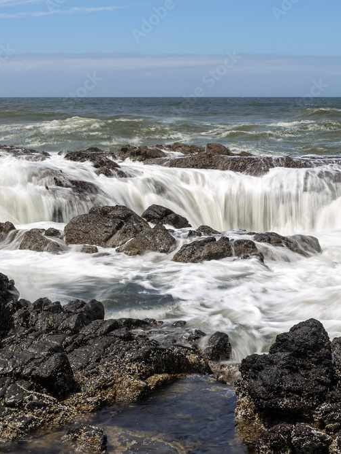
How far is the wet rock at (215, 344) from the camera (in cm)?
473.0
